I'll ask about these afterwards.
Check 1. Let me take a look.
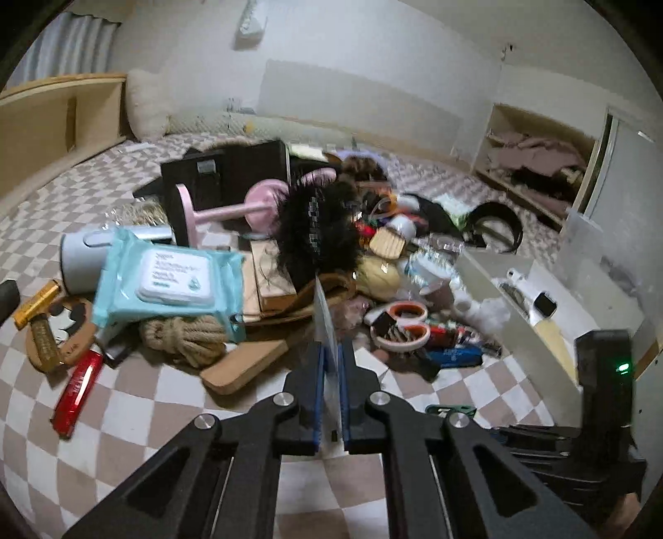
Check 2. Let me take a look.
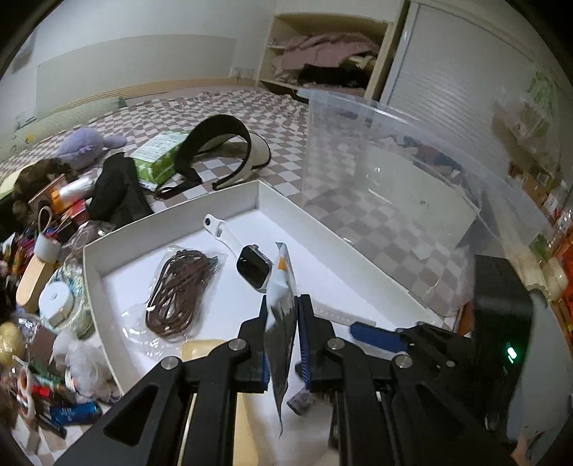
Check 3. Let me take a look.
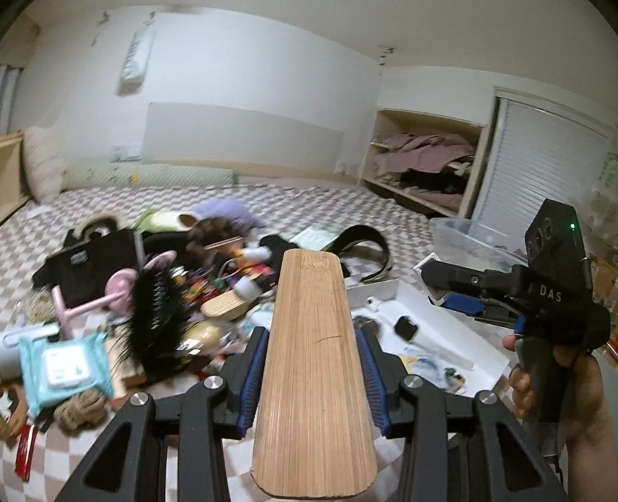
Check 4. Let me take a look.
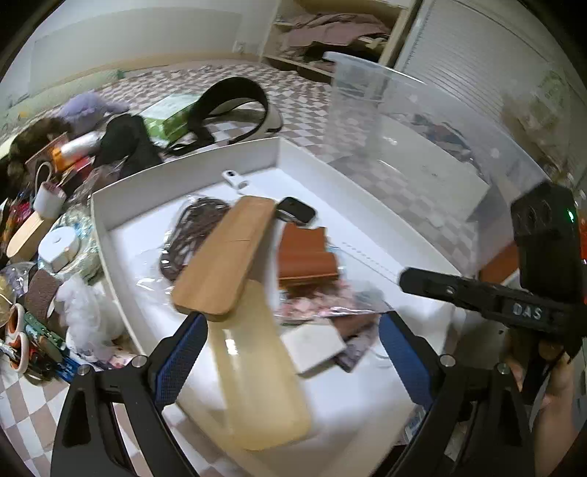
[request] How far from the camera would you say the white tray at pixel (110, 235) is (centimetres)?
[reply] 17.9 cm
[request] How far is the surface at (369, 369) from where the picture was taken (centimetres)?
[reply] 16.6 cm
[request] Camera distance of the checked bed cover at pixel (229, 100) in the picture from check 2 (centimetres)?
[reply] 84.2 cm
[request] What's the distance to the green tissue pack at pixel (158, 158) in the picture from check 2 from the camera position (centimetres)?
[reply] 33.1 cm
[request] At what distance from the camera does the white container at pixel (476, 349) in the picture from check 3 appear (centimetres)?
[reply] 38.0 cm
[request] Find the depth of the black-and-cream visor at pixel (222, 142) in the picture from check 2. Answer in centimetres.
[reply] 49.4 cm
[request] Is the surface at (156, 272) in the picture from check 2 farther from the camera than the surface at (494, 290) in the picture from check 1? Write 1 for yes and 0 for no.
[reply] 0
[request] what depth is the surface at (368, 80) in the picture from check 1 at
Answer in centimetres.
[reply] 96.3 cm
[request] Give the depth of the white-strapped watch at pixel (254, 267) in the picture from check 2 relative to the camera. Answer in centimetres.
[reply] 23.4 cm
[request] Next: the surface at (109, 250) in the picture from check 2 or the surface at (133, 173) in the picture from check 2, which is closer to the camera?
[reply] the surface at (109, 250) in the picture from check 2
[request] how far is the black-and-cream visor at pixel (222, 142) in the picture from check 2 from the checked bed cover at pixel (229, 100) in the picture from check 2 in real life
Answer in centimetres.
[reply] 55.3 cm
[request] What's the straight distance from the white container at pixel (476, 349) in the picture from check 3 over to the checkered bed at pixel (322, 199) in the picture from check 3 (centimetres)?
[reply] 99.2 cm
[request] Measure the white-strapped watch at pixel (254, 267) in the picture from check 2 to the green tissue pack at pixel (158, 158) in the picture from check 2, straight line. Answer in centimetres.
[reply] 28.7 cm
